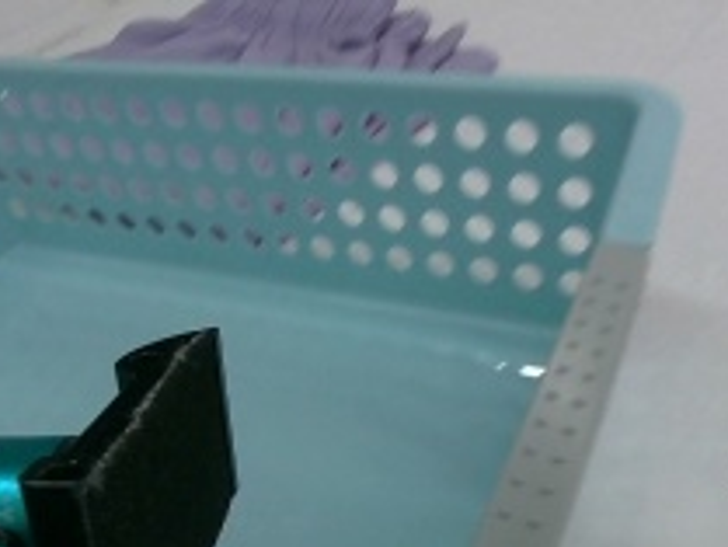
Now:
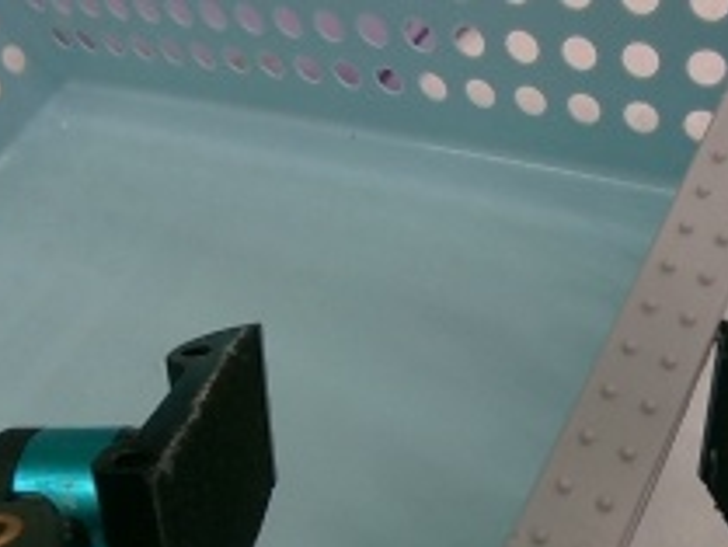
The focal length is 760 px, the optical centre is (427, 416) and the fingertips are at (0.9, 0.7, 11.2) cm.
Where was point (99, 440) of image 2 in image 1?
[40, 451]
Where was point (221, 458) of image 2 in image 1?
[166, 469]
